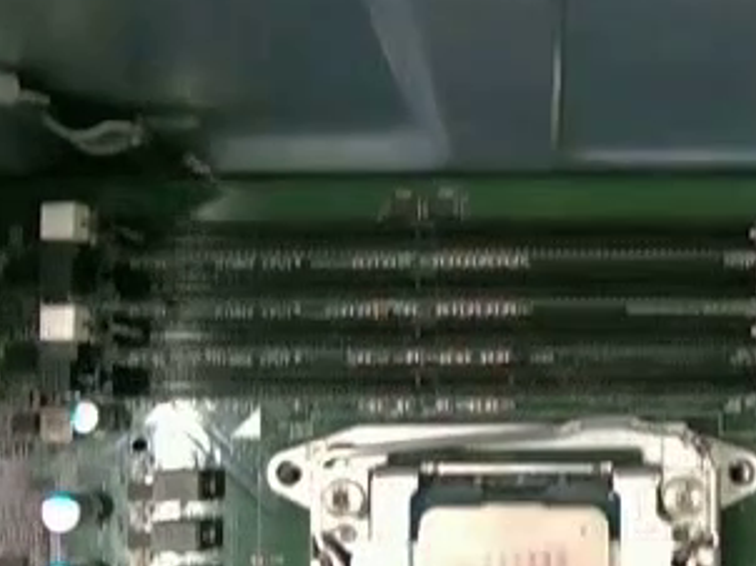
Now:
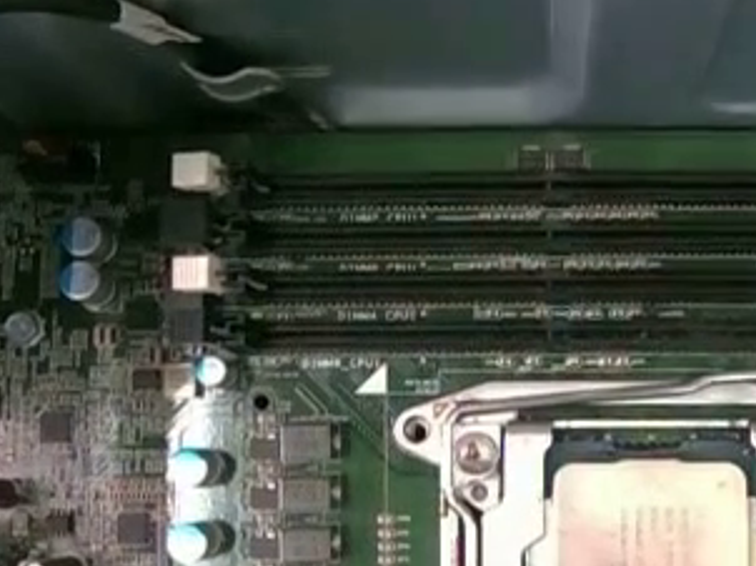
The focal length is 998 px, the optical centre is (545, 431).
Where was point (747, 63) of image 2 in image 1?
[599, 118]
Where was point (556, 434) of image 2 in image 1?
[424, 478]
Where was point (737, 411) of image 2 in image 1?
[602, 456]
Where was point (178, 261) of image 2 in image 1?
[46, 311]
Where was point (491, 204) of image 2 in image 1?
[364, 250]
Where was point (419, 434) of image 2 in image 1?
[292, 478]
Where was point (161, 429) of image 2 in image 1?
[39, 473]
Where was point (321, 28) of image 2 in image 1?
[173, 87]
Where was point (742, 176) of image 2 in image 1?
[611, 223]
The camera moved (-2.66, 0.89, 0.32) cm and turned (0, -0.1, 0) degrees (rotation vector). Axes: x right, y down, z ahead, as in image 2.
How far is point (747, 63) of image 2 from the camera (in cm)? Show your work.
Same point in image 1: (599, 118)
Lens distortion: small
Without the rotation = (599, 118) rotated by (0, 0.1, 0) degrees = (601, 118)
Shift in x = 601 - 747 = -146 px
Pixels from centre = 601 - 545 = 56 px
Depth = (focal length · move right - pixels from centre · move ahead) / shift = (998 · (-2.66) - 56 · 0.32) / (-146) = (-2654.68 - 17.92) / (-146) = -2672.6 / (-146) = 18.3 cm
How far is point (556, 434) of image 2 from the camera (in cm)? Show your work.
Same point in image 1: (424, 478)
Lens distortion: small
Without the rotation = (424, 478) rotated by (0, 0.1, 0) degrees = (426, 478)
Shift in x = 426 - 556 = -130 px
Pixels from centre = 426 - 545 = -119 px
Depth = (focal length · move right - pixels from centre · move ahead) / shift = (998 · (-2.66) - (-119) · 0.32) / (-130) = (-2654.68 - (-38.08)) / (-130) = -2616.6 / (-130) = 20.1 cm
